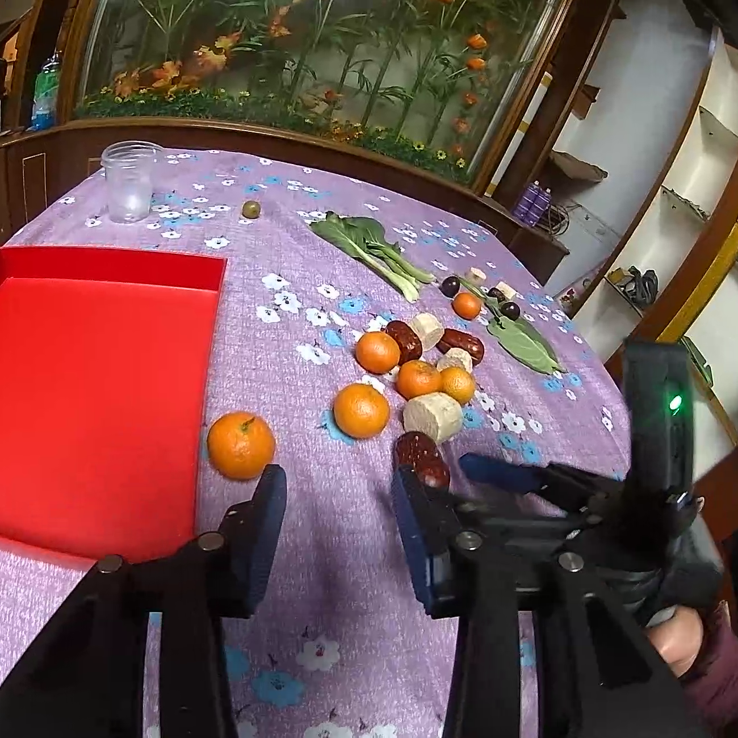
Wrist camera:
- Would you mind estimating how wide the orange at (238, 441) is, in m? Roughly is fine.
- about 0.04m
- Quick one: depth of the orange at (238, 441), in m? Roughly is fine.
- about 0.17m
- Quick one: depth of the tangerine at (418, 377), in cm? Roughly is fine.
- about 25cm
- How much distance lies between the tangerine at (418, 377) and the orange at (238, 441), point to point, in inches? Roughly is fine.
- about 6in
